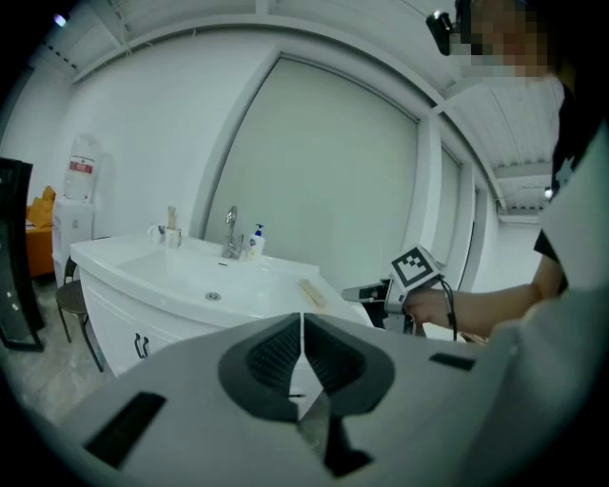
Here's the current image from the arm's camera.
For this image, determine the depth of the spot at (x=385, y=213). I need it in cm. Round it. approx. 108 centimeters
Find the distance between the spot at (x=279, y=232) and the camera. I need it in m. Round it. approx. 0.92 meters
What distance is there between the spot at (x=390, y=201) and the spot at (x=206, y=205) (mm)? approx. 1370 millimeters
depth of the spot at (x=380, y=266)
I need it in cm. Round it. approx. 113 centimeters
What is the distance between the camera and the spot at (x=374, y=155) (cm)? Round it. approx. 100 centimeters
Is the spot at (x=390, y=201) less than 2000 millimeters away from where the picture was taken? yes
